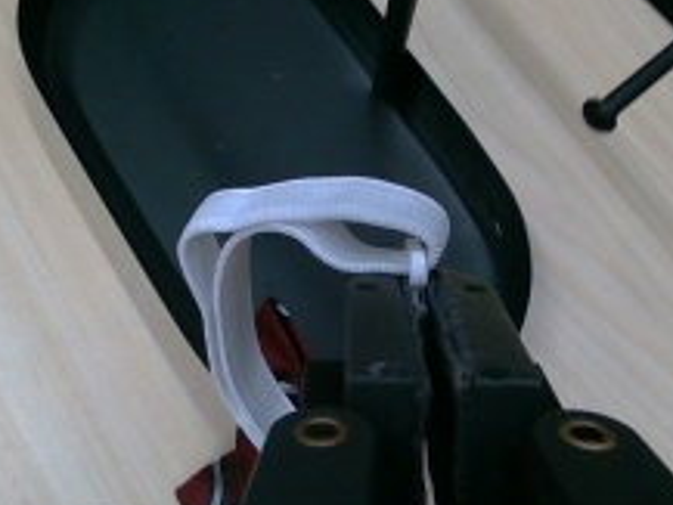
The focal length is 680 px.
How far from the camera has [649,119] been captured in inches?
13.93

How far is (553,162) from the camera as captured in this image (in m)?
0.34

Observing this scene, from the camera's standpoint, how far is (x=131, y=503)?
0.28 meters

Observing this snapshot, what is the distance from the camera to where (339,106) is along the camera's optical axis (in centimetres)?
34.1

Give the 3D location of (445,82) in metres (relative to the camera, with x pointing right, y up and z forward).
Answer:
(0.056, 0.088, 0.352)

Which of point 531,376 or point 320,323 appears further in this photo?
point 320,323

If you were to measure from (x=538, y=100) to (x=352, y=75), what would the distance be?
0.10 m

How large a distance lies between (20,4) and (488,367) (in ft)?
1.09

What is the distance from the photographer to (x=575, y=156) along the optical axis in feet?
1.13

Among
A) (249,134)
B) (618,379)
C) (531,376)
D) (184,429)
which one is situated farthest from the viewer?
(249,134)

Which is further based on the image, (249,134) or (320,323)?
(249,134)

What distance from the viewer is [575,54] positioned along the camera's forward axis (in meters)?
0.36

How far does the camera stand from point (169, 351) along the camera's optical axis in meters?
0.30

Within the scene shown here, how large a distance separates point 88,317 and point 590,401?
0.755 ft

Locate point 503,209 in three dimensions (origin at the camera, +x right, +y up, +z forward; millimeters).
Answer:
(80, 20, 320)

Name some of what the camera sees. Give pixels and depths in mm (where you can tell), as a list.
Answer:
- hook peg (634, 85): 143 mm
- red bow (274, 336)
- strap (311, 212)

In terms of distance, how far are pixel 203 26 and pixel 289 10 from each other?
0.05 meters

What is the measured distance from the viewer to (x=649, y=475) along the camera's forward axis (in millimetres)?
62
